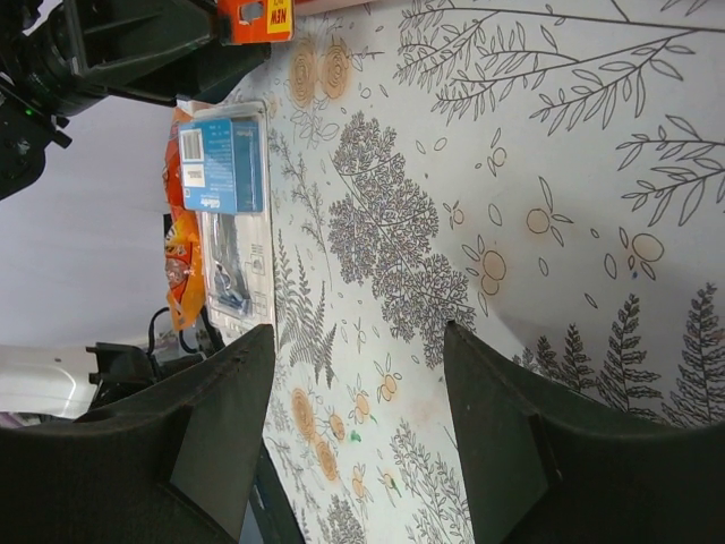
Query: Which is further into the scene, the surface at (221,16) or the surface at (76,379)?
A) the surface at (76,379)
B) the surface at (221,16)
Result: A) the surface at (76,379)
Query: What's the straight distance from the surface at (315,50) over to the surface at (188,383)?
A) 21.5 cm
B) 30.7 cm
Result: A) 21.5 cm
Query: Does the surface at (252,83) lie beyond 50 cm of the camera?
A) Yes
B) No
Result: B) No
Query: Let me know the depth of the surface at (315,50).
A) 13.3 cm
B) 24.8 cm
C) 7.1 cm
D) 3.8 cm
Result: B) 24.8 cm
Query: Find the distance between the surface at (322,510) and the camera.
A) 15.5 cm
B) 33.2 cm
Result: B) 33.2 cm
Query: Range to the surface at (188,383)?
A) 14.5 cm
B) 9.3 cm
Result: B) 9.3 cm
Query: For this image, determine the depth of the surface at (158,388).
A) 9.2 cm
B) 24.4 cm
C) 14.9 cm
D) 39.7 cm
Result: A) 9.2 cm
